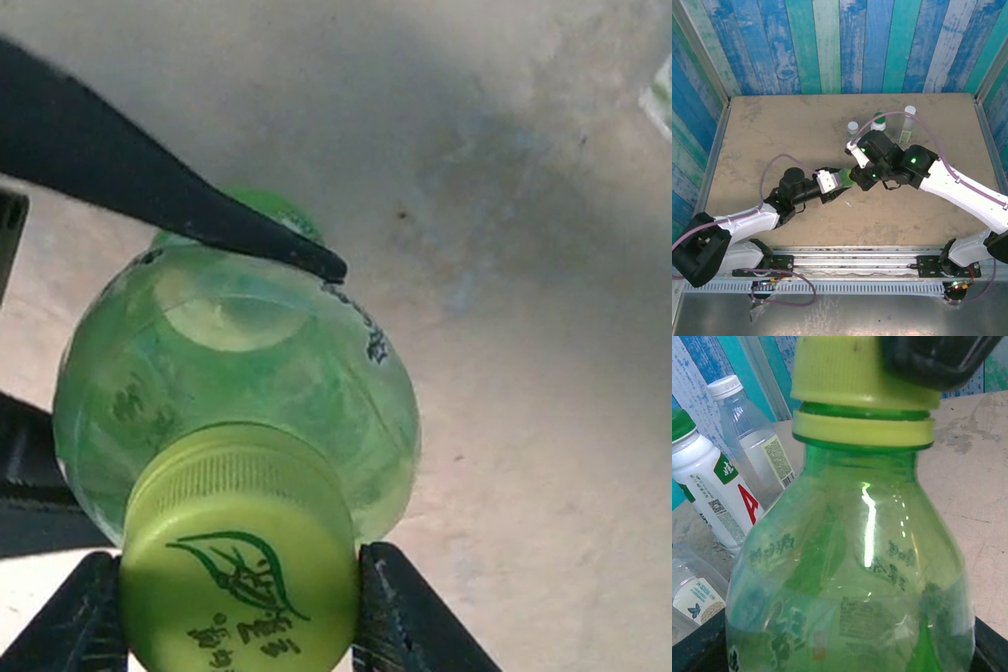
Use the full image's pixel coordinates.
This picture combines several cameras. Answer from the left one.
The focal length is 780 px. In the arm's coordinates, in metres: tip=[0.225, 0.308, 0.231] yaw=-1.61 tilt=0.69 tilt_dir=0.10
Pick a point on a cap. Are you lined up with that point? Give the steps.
Cap: pixel (237, 584)
Going straight down, the gripper lands at: (243, 587)
Offset right in the image ≈ 0.000 m
Offset up in the image ≈ 0.001 m
Image right, in the arm's axes = (cos(yaw), sin(yaw)) = (cos(-1.61), sin(-1.61)) = (-0.039, -0.999)
Image up, in the arm's axes = (-sin(yaw), cos(yaw)) = (0.999, -0.039)
Move = offset right * image right + offset up * image up = 0.000 * (-0.039, -0.999) + 0.001 * (0.999, -0.039) = (0.001, 0.000) m
Target = tip + move = (0.225, 0.308) + (0.001, 0.000) = (0.226, 0.308) m
Length of the move = sqrt(0.001^2 + 0.000^2) = 0.001 m
Lined up (within 0.02 m)? 0.001 < 0.02, so yes
